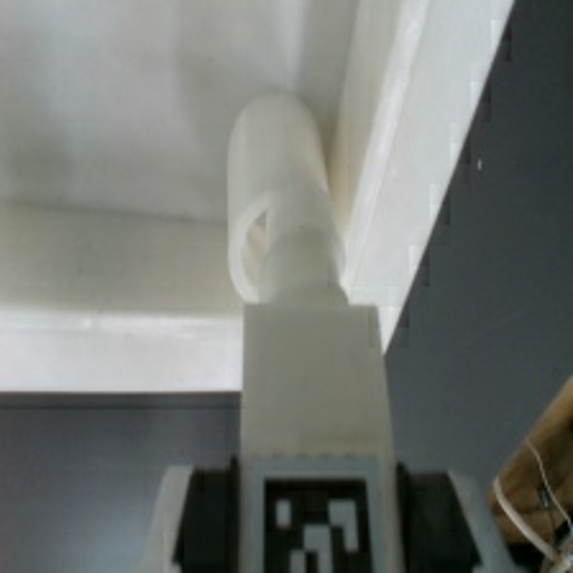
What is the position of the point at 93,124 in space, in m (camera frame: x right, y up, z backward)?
(-0.062, 0.028, -0.127)

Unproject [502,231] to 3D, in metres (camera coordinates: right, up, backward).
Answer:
(0.092, 0.012, -0.176)

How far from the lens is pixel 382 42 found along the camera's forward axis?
10.1 cm

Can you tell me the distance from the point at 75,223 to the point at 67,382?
0.102 ft

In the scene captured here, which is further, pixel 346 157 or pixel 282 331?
pixel 346 157

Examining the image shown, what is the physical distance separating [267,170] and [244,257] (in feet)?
0.056

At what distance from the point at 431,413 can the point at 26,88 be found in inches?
8.57

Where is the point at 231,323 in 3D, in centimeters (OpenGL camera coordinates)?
(-2.0, -0.8, -13.7)

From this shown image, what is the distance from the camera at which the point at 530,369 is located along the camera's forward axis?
233mm

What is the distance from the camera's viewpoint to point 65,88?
12.1 cm

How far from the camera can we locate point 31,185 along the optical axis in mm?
134

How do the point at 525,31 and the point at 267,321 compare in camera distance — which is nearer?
the point at 267,321

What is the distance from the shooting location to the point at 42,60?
116mm

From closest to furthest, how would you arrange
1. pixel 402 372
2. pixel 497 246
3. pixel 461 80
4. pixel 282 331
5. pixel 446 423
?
pixel 282 331, pixel 461 80, pixel 497 246, pixel 402 372, pixel 446 423

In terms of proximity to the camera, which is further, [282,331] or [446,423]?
[446,423]

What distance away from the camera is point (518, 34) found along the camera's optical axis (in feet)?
0.438

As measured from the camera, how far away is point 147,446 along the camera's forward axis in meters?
0.223

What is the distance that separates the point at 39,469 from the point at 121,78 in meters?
0.159

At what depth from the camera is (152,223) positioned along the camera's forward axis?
0.475 feet

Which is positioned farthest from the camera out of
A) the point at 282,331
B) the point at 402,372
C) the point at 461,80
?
the point at 402,372

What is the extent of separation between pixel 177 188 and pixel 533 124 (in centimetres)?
13.1

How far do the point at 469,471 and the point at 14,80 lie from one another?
29.1 centimetres

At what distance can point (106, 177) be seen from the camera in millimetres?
136
